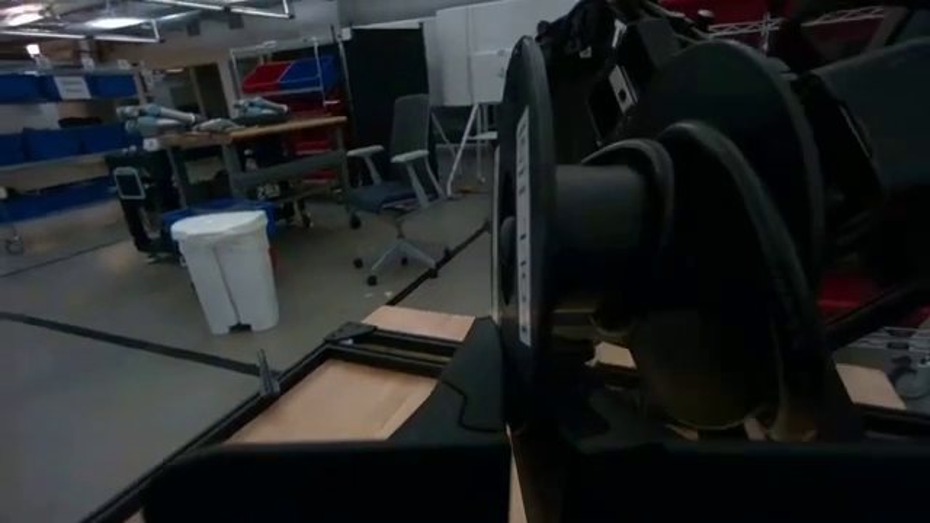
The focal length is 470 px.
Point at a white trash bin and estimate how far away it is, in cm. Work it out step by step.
Pixel: (221, 238)
Edge pixels: (217, 214), (232, 325)
Size in the image = sqrt((232 - 217)**2 + (325 - 214)**2) = 112 px
True size ~ 59.8 cm
Depth = focal length * true size / size in the image = 470 * 59.8 / 112 = 250.9 cm
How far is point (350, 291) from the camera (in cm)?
296.4
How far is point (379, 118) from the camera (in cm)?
414.9
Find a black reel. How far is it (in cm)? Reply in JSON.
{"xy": [647, 262], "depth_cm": 11.2}
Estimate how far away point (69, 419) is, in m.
1.905
